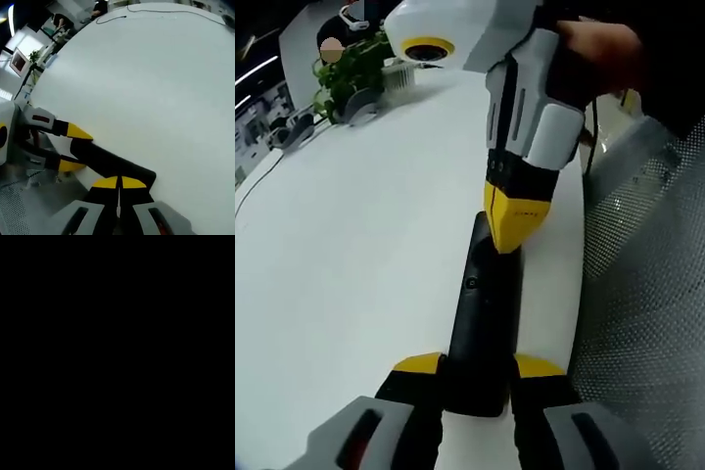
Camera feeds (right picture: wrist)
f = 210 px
Operator: distance from camera to the black remote control at (484, 314)? [millimeters] Roughly is fine. Digits only.
Robot: 125
Operator: distance from camera to the white table at (332, 255)? [millimeters] Roughly is fine. Digits only.
Robot: 174
Operator: distance from camera to the point at (493, 176)? [millimeters] Roughly is fine. Digits only.
Robot: 121
